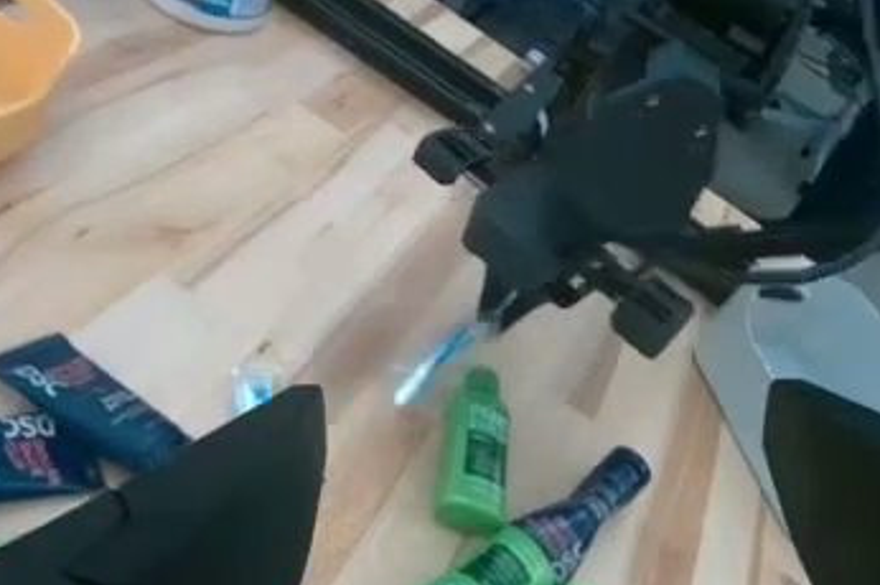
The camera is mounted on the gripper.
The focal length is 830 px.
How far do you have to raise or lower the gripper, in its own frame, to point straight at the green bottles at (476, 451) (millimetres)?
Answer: down: 193
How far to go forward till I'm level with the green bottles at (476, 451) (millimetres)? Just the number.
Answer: 285
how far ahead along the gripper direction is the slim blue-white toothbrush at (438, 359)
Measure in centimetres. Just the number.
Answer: 36.0
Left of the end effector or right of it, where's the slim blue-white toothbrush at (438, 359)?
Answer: left
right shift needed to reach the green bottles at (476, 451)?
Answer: No
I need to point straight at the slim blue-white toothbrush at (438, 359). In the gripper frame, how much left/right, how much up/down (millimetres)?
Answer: left: 37, then down: 176
